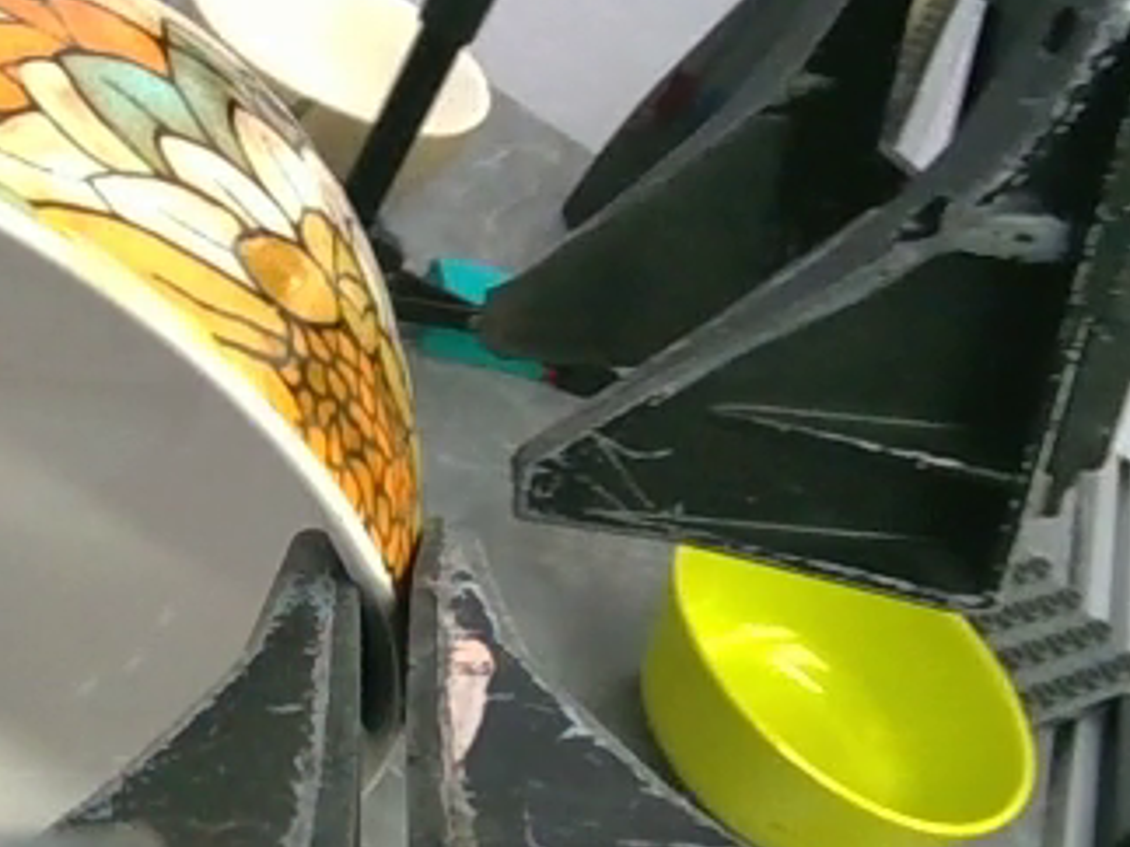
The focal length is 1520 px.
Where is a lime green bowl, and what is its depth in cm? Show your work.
Position in the image: (837, 712)
Opposite edges: (643, 680), (1033, 781)
Span in pixels = sqrt((1033 - 643)**2 + (781 - 680)**2) = 403 px
Actual span ~ 10.9 cm
Distance from the camera = focal length * actual span / span in pixels = 1520 * 10.9 / 403 = 41.1 cm
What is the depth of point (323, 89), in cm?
50.2
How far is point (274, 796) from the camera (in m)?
0.083
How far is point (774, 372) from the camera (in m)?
0.244
